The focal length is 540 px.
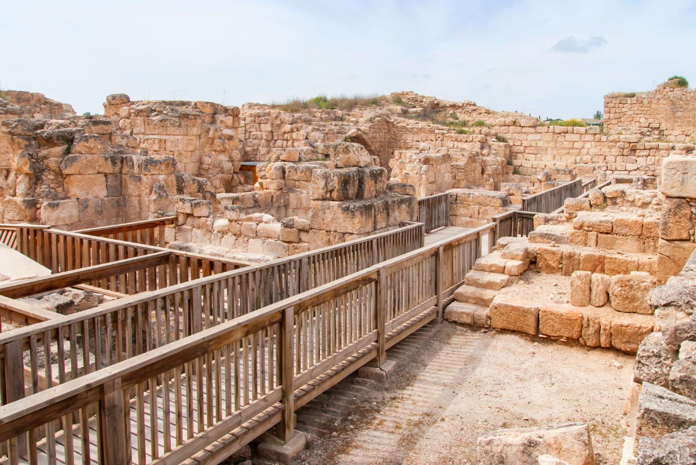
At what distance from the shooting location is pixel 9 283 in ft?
14.1

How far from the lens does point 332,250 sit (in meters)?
5.59

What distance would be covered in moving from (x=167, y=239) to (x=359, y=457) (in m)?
6.01

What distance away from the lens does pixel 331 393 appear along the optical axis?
446cm

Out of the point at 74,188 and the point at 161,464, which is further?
the point at 74,188

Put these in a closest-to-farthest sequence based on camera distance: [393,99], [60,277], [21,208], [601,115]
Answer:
[60,277]
[21,208]
[393,99]
[601,115]

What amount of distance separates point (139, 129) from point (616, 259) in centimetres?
1274

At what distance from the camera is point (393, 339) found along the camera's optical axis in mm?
5043

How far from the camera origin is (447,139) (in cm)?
2227

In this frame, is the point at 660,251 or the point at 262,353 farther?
the point at 660,251

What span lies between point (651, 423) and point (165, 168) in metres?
8.76

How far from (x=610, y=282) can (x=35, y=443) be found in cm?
508

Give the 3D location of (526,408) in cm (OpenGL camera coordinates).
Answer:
(136, -134, -415)

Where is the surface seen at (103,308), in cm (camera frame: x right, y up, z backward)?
(-154, -48, -344)

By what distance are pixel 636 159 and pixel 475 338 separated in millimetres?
17236

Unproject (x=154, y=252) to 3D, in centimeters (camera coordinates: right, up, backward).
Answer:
(-210, -22, -591)

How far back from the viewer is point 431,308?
5879 mm

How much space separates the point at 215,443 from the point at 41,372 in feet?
5.07

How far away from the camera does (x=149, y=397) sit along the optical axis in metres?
3.53

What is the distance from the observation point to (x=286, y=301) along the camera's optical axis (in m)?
3.59

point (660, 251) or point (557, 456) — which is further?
point (660, 251)

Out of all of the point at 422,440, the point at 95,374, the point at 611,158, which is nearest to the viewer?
the point at 95,374

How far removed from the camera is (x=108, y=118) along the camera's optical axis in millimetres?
16219
